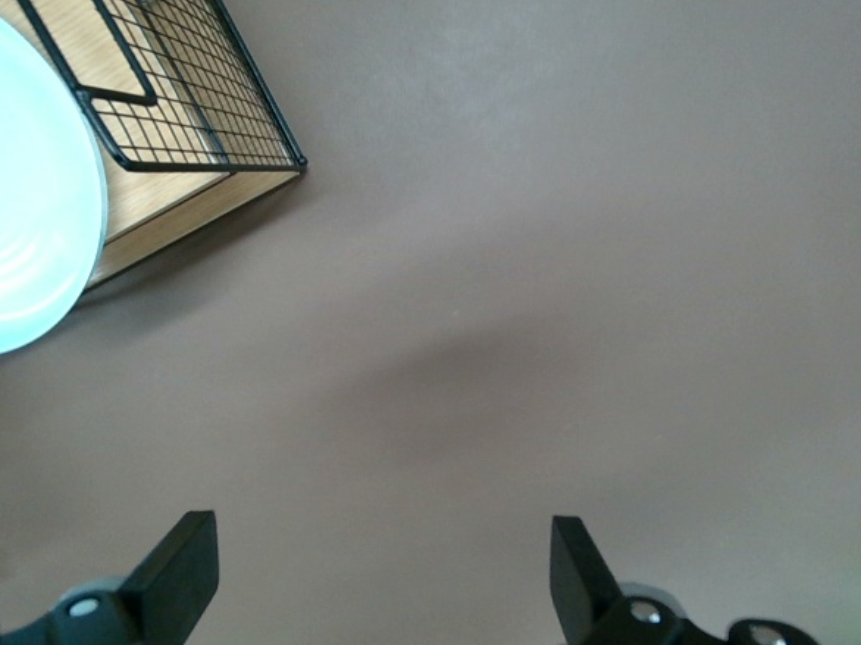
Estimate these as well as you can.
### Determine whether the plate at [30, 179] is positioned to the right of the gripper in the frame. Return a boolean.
false

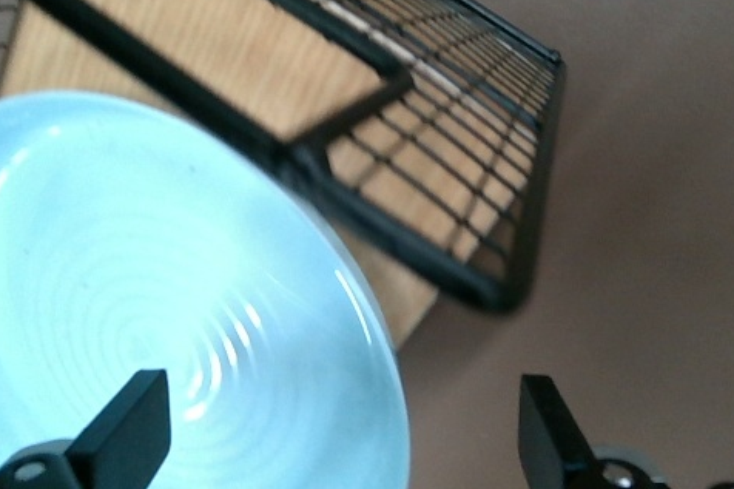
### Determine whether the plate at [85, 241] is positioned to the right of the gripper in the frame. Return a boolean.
false

